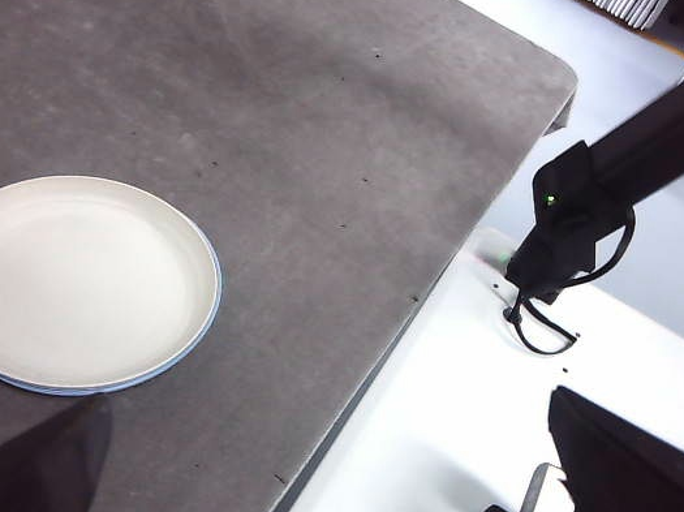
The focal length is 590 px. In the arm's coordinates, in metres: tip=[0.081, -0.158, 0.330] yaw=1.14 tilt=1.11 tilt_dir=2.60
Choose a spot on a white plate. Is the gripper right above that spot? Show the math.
White plate: at (76, 285)
Spot straight below the gripper: below the picture
Gap right in the picture: about -0.151 m
Gap up in the picture: about 0.252 m
Picture right, in the arm's axes = (cos(yaw), sin(yaw)) = (cos(1.14), sin(1.14)) = (0.418, 0.909)
Picture up, in the arm's axes = (-sin(yaw), cos(yaw)) = (-0.909, 0.418)
Move = gap right * picture right + gap up * picture up = -0.151 * (0.418, 0.909) + 0.252 * (-0.909, 0.418) = (-0.292, -0.032) m
Goal = tip + move = (0.081, -0.158) + (-0.292, -0.032) = (-0.211, -0.190) m
Length of the move = sqrt((-0.292)^2 + (-0.032)^2) = 0.294 m
Lined up (within 0.02 m)? 0.294 >= 0.02, so no
